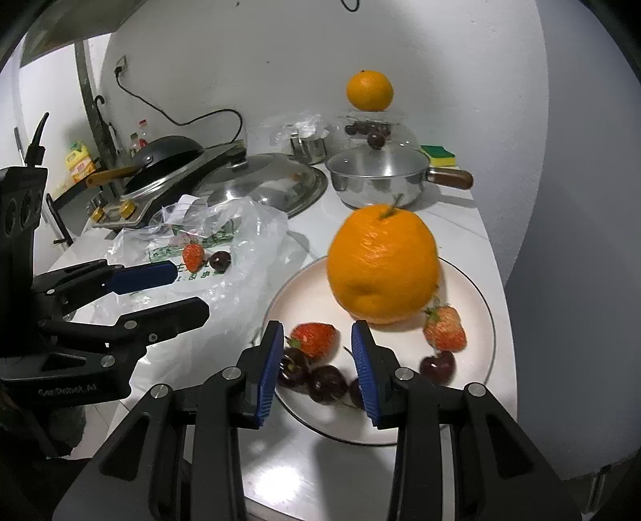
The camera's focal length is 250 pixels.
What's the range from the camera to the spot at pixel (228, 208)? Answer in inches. I'd estimate 12 in.
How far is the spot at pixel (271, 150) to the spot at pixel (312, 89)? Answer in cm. 23 cm or so.
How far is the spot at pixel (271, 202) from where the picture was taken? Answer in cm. Approximately 39 cm.
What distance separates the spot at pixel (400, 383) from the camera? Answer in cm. Its depth is about 7 cm.
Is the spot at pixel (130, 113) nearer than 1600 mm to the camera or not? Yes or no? Yes.
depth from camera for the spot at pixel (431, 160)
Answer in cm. Estimated at 46 cm.
